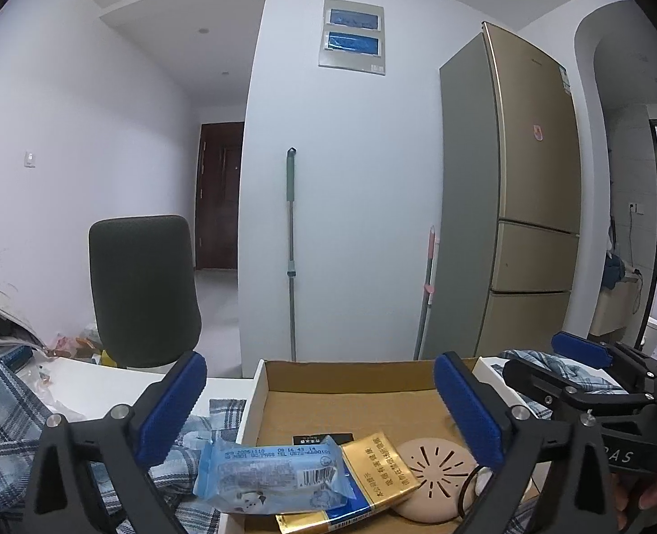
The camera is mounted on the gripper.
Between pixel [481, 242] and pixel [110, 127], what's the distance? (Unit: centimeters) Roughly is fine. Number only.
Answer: 254
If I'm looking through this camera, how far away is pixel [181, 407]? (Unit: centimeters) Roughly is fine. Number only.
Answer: 8
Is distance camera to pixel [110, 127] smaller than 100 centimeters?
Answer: no
